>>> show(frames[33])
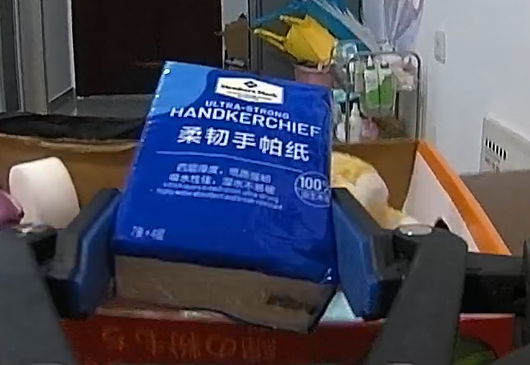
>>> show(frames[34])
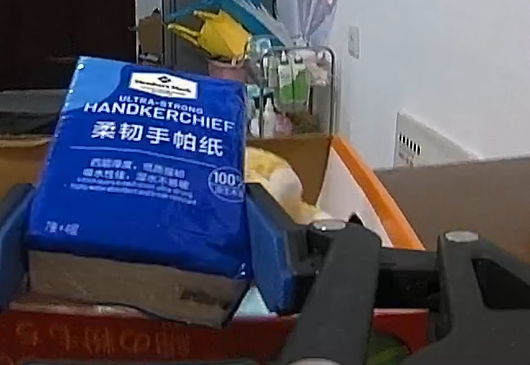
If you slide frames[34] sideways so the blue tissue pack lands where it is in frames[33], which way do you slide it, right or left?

Right

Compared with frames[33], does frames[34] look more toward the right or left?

Right

